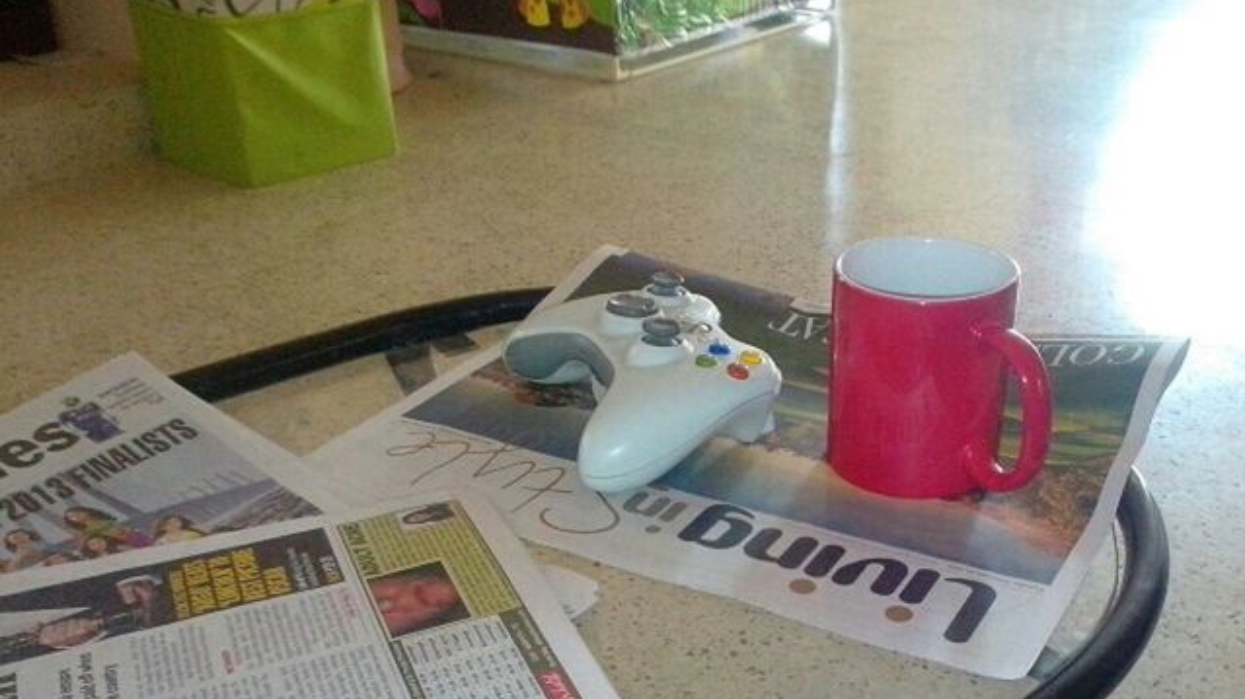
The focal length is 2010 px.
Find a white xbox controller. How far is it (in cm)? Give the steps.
Pixel: (647, 378)
Edges: (507, 343), (772, 409)
Size in pixels = √((772 - 507)² + (409 - 343)²) = 273 px
Real size ≈ 12.7 cm
Distance from the camera = focal length × real size / size in pixels = 2010 × 12.7 / 273 = 93.5 cm
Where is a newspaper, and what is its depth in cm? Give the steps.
Pixel: (788, 487)
Edges: (326, 446), (1109, 522)
Size in pixels = √((1109 - 326)² + (522 - 446)²) = 787 px
Real size ≈ 35.7 cm
Distance from the camera = focal length × real size / size in pixels = 2010 × 35.7 / 787 = 91.2 cm
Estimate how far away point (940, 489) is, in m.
0.909
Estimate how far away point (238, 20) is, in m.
1.640
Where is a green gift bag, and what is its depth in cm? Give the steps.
Pixel: (265, 90)
Edges: (145, 80), (388, 98)
Size in pixels = √((388 - 145)² + (98 - 80)²) = 244 px
Real size ≈ 20.9 cm
Distance from the camera = focal length × real size / size in pixels = 2010 × 20.9 / 244 = 172.2 cm
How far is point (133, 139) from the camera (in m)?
1.813
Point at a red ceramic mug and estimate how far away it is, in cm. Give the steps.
Pixel: (930, 370)
Edges: (910, 240), (947, 497)
Size in pixels = √((947 - 910)² + (497 - 240)²) = 260 px
Real size ≈ 11.6 cm
Distance from the camera = focal length × real size / size in pixels = 2010 × 11.6 / 260 = 89.7 cm
